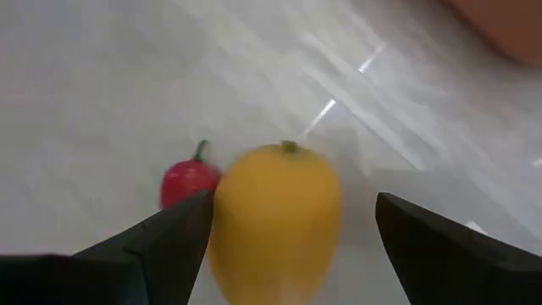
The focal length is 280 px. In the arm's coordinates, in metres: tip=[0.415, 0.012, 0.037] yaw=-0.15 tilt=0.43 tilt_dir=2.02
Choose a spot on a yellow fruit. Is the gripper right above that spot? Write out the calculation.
Yellow fruit: pixel (275, 231)
Spot straight below the gripper: (299, 201)
Offset right in the image ≈ -0.008 m
Offset up in the image ≈ -0.010 m
Image right, in the arm's axes = (cos(yaw), sin(yaw)) = (cos(-0.15), sin(-0.15)) = (0.989, -0.149)
Image up, in the arm's axes = (-sin(yaw), cos(yaw)) = (0.149, 0.989)
Move = offset right × image right + offset up × image up = -0.008 × (0.989, -0.149) + (-0.010) × (0.149, 0.989) = (-0.009, -0.009) m
Target = tip + move = (0.415, 0.012) + (-0.009, -0.009) = (0.406, 0.003) m
Length of the move = √((-0.009)² + (-0.009)²) = 0.013 m
Lined up (within 0.02 m)? 0.013 < 0.02, so yes
